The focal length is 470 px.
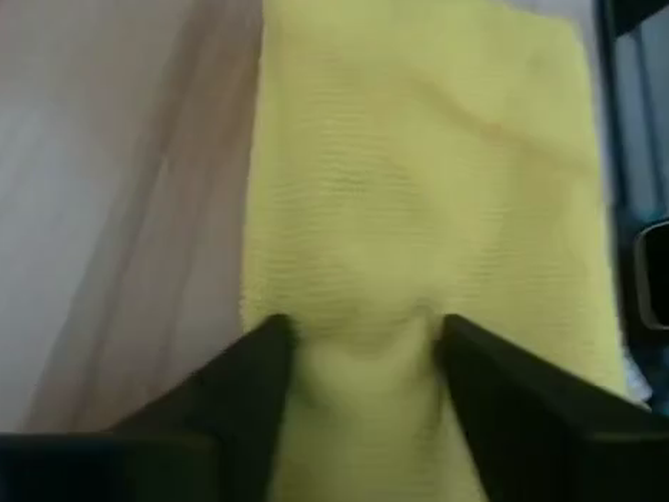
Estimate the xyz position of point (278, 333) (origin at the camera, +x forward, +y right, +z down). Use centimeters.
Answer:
(9.5, -1.1, 1.7)

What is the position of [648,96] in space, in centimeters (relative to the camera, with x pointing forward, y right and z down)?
(22.8, 15.2, -7.5)

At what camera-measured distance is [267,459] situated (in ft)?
0.278

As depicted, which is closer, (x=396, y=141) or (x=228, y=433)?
(x=228, y=433)

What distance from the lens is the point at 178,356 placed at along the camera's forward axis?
0.310 ft

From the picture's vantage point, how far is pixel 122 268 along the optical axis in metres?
0.094

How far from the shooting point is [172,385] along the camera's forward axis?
0.304 feet

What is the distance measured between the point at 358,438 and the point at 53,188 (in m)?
0.081

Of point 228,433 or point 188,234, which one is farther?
point 188,234

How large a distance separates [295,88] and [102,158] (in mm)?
46

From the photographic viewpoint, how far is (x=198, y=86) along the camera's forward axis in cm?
11.4

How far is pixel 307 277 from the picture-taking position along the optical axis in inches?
3.96

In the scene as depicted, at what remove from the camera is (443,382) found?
0.104 m

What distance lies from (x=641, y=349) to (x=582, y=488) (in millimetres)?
139

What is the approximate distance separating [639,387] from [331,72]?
152 mm

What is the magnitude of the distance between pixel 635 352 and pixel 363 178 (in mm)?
131

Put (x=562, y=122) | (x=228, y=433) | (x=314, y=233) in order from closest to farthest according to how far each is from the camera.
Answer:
(x=228, y=433) → (x=314, y=233) → (x=562, y=122)

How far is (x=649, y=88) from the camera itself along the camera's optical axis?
0.760 feet

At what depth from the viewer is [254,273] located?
10.1 cm

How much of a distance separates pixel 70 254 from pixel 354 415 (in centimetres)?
6.6

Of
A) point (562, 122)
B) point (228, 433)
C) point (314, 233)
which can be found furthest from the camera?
point (562, 122)

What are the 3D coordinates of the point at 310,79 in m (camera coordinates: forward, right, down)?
(0.110, -0.006, -0.041)

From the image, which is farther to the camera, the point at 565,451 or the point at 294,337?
the point at 294,337
